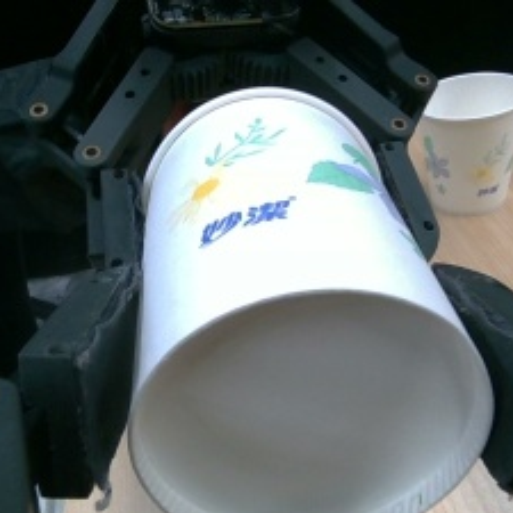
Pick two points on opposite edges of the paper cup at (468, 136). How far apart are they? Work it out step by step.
Physical span: about 10.1 cm
Opposite edges: (452, 213), (483, 72)
Apparent span = sqrt((483 - 452)^2 + (213 - 72)^2) = 144 px
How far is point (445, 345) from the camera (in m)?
0.07
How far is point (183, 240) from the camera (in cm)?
7.9
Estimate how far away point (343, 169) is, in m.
0.09
